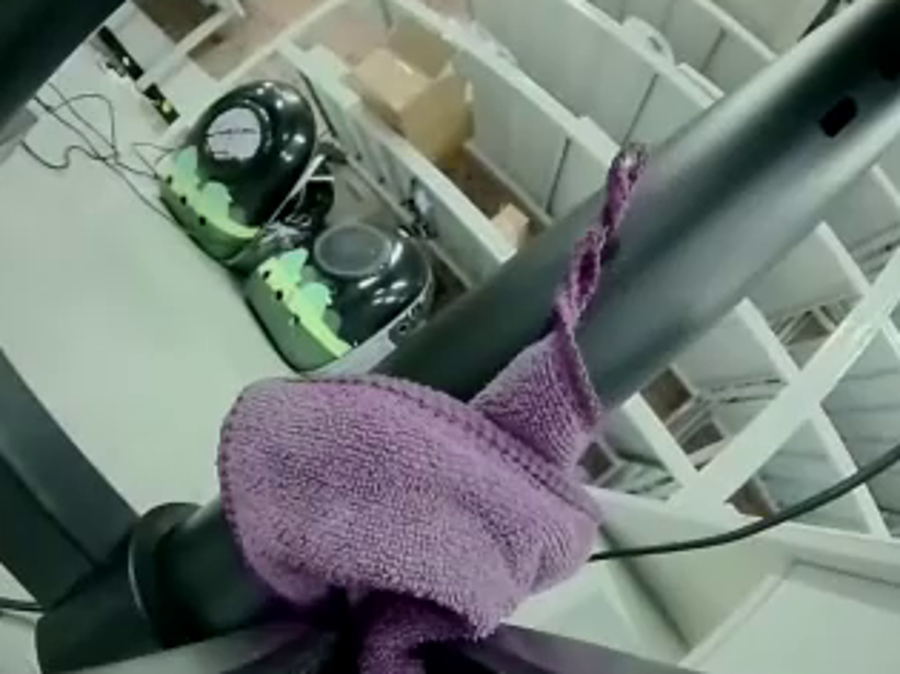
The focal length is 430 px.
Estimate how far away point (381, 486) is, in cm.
8.8
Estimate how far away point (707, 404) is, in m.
1.468
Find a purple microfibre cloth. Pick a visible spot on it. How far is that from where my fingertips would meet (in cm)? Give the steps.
Where the fingertips would meet: pixel (369, 604), depth ~ 10.7 cm
Purple microfibre cloth: pixel (424, 506), depth ~ 8.7 cm
Ahead = object depth - fingertip depth = 8.7 - 10.7 = -2.0 cm
Right of the fingertips ~ 1.3 cm
Down from the fingertips ~ -3.1 cm
Straight-line distance = sqrt(ahead**2 + right**2 + down**2) = sqrt((-2.0)**2 + 1.3**2 + (-3.1)**2) = 3.9 cm
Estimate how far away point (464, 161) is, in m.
1.744
